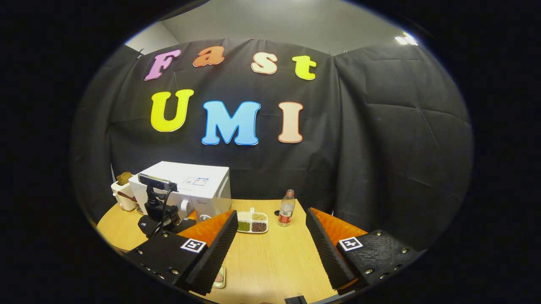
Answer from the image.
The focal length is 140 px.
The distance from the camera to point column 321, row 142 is 874 millimeters.
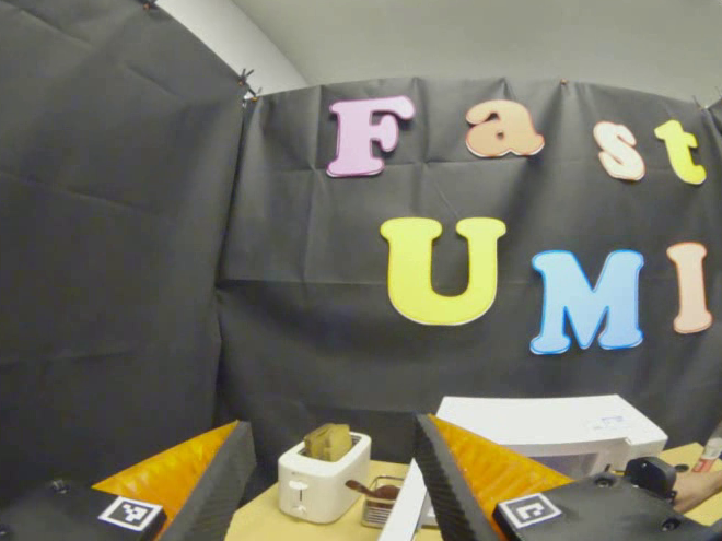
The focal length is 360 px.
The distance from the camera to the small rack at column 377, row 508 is 512 millimeters.
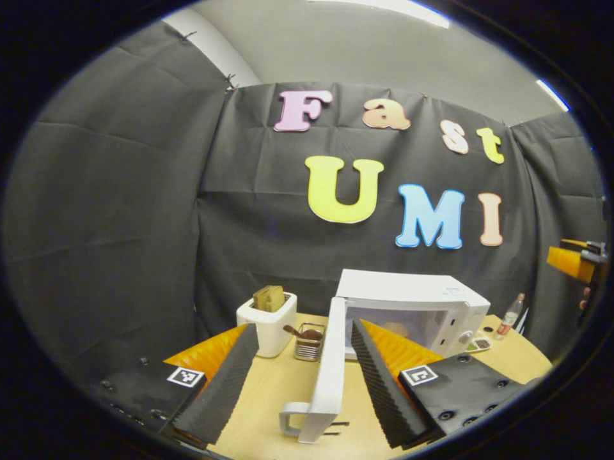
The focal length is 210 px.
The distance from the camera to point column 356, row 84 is 906 millimeters.
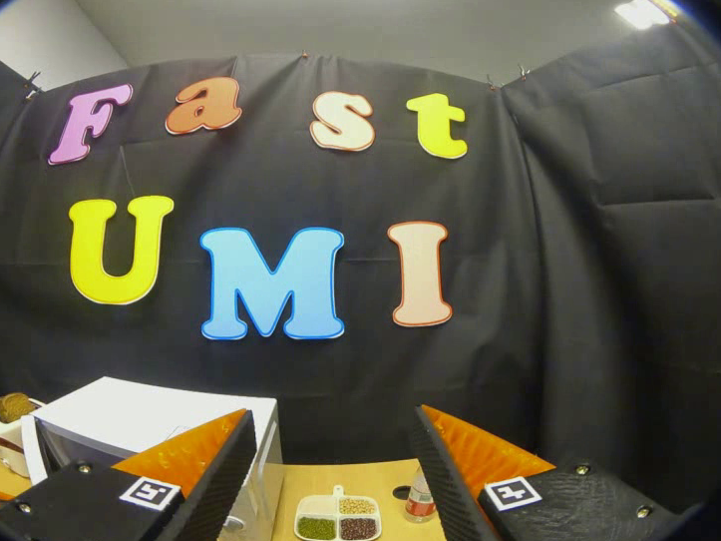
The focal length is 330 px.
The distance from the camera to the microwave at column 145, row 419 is 356 millimeters.
